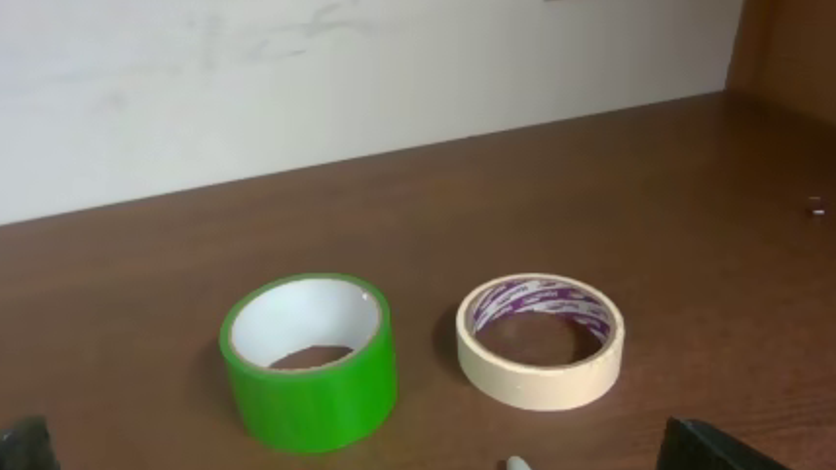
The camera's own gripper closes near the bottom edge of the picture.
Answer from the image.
The gap from the gripper tips to the cream tape roll at (536, 369) is around 24 centimetres.
The gap from the gripper tips to the green tape roll at (312, 398) is around 22 centimetres.
